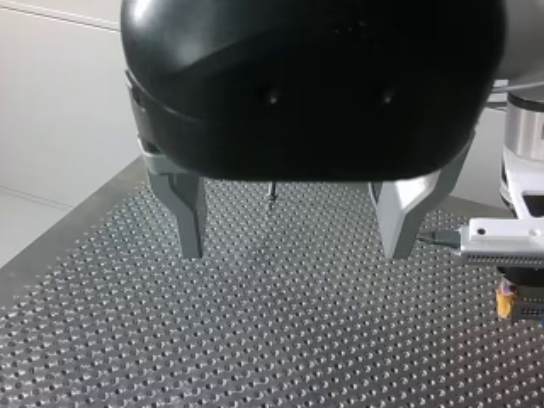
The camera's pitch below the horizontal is 32 deg.
